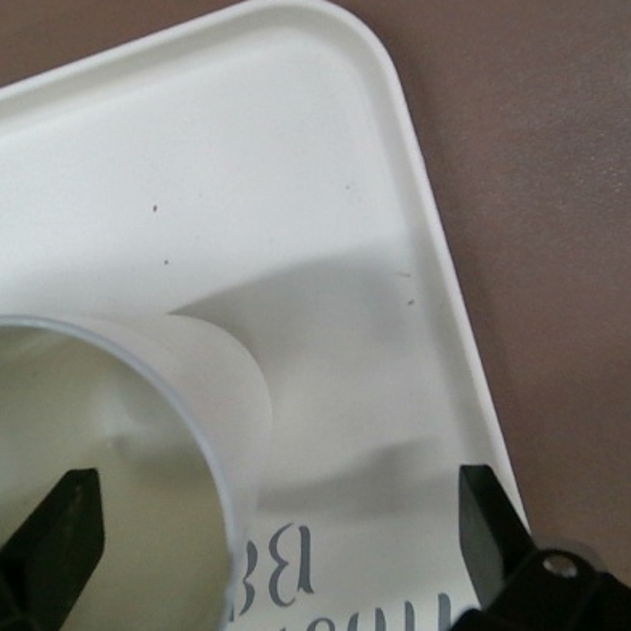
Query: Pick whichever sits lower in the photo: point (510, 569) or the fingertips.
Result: Point (510, 569).
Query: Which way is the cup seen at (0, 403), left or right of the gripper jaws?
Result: Left.
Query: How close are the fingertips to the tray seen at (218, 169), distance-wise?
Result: 89 millimetres.
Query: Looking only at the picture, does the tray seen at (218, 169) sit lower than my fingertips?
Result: No.
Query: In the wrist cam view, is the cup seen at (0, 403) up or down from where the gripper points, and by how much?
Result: Up 24 millimetres.
